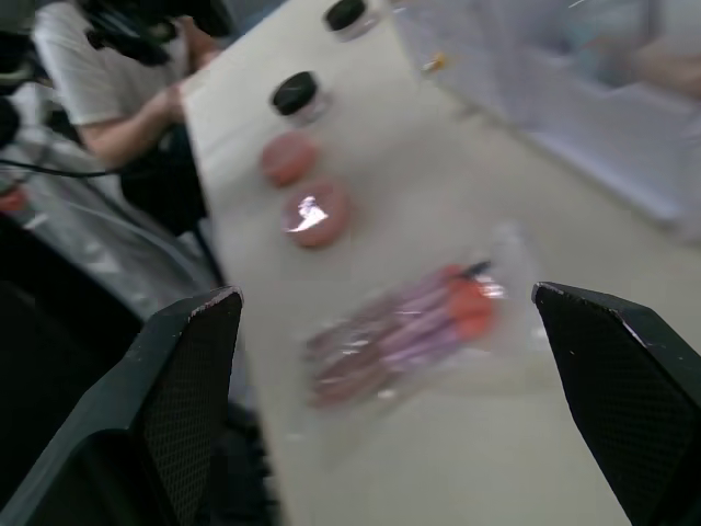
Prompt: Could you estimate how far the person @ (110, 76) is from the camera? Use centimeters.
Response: ~96.1 centimeters

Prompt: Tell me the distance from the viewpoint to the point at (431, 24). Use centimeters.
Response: ~29.5 centimeters

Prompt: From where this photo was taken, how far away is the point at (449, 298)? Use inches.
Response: ~9.2 inches

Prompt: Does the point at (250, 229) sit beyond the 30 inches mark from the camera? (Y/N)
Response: N

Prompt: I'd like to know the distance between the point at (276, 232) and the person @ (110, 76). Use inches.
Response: ~34.1 inches

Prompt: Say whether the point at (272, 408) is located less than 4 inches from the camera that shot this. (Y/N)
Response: N

